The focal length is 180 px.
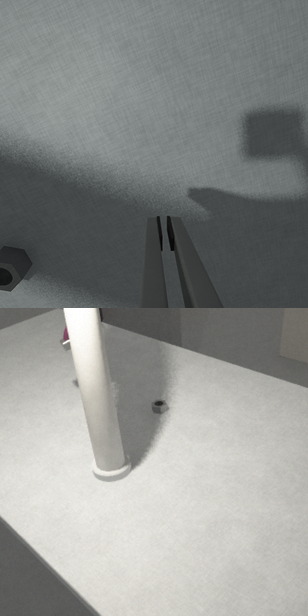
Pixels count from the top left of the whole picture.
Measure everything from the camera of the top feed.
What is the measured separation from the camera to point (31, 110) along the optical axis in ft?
0.52

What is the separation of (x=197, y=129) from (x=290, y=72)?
94mm

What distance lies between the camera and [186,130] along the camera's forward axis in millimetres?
175

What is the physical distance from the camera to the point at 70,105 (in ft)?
0.53

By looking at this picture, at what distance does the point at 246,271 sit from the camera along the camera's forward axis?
22.8 centimetres

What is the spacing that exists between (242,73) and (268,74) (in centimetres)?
2.3

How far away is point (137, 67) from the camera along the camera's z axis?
0.513ft

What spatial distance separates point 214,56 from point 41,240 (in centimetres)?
25.7

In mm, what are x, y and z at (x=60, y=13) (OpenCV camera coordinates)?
(-76, -113, 141)

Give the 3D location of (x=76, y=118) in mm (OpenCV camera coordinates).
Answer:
(-72, -33, 164)

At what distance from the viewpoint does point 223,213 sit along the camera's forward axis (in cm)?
20.3

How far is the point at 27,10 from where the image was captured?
0.14 m

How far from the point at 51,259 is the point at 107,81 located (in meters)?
0.21

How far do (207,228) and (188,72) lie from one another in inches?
6.47

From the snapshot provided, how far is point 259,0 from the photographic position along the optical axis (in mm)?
150

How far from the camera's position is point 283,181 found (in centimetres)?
19.7

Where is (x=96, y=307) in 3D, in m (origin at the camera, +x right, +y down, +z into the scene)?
(-0.075, 0.198, 0.231)
